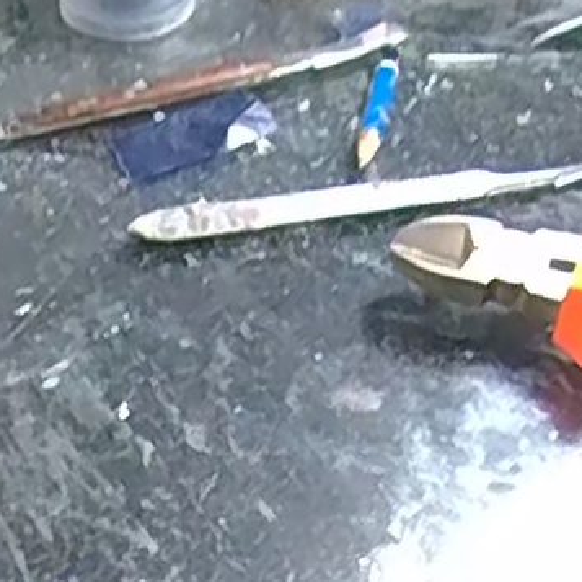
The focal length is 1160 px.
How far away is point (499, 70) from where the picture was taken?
37.7cm

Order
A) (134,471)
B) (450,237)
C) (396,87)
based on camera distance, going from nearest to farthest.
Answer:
(134,471) < (450,237) < (396,87)

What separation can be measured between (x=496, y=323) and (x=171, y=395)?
0.085 metres

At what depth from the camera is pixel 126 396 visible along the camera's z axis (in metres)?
0.278

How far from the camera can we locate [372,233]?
1.048 feet

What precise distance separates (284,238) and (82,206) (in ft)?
0.189

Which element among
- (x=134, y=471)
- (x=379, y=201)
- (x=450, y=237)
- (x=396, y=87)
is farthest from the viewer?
(x=396, y=87)

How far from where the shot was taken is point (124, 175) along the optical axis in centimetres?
33.3

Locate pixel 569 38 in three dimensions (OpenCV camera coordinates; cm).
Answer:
(9.5, -8.6, 38.8)

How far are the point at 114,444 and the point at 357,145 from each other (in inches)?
4.76

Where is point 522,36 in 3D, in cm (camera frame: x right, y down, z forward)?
(8.0, -8.7, 39.3)

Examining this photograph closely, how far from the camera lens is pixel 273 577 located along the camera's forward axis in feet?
0.802

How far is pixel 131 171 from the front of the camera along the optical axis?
0.334m

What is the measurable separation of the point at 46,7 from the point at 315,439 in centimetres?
20.6

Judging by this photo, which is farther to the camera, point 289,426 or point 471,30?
point 471,30

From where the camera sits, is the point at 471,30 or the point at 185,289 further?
the point at 471,30

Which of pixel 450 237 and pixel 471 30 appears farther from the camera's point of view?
pixel 471 30

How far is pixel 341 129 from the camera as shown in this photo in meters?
0.351

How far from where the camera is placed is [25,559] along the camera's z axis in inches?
9.69

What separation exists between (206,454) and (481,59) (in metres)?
0.180

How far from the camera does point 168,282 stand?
1.002ft

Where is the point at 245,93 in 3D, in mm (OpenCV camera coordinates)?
(-14, -60, 355)

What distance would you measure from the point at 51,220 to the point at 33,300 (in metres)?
0.031
